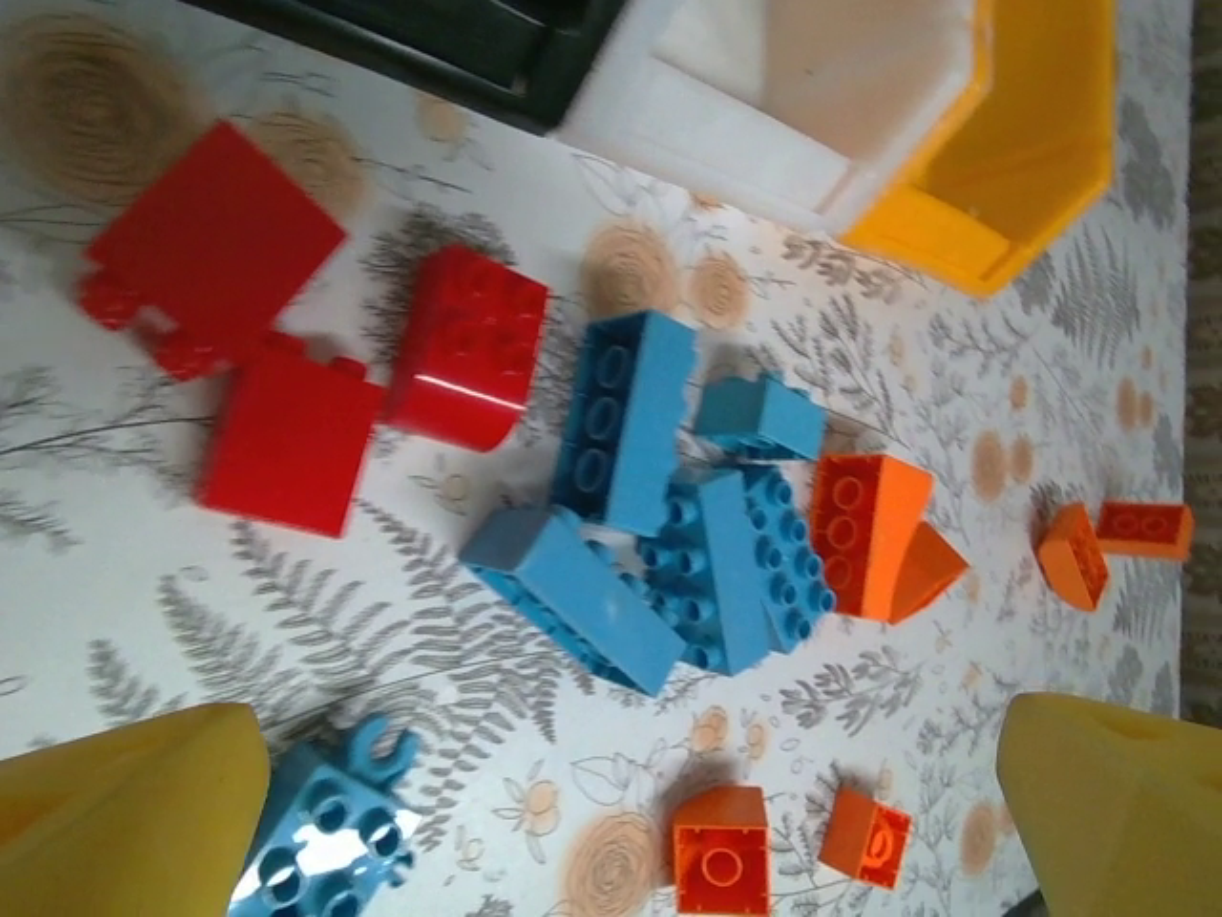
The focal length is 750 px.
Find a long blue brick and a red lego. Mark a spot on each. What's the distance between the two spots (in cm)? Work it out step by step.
Long blue brick: at (617, 463), depth ≈ 20.6 cm
Red lego: at (214, 249), depth ≈ 14.4 cm
Offset in the image plane ≈ 8.9 cm
Depth offset = 20.6 − 14.4 = 6.2 cm
Straight-line distance = √(offset in the image plane² + depth offset²) = √(8.9² + 6.2²) = 10.8 cm
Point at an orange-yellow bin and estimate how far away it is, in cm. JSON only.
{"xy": [990, 190], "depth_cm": 33.6}
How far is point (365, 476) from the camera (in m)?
0.19
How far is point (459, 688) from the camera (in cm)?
21.1
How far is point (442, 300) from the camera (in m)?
0.19
